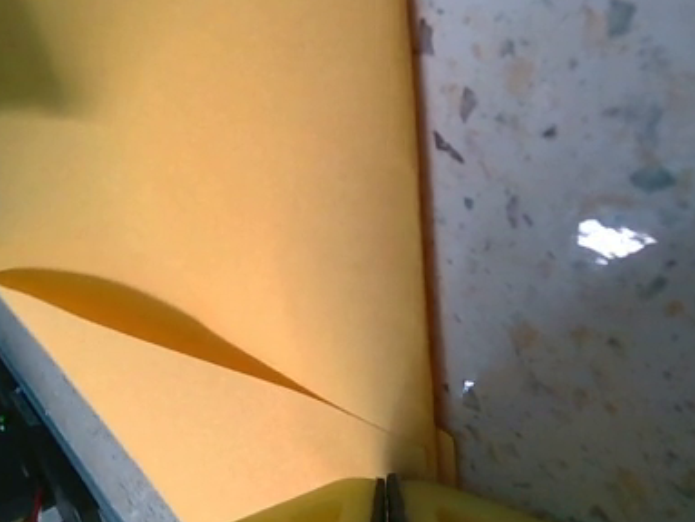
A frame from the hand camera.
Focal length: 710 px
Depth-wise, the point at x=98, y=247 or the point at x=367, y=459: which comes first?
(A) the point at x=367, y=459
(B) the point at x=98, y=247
A
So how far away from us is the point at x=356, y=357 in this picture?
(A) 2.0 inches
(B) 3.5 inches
B
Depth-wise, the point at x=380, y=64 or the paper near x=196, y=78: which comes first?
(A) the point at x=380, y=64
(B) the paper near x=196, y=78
A
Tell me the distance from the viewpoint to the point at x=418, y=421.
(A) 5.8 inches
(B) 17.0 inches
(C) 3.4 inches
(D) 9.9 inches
C
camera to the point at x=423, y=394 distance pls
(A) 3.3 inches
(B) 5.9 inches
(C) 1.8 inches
A
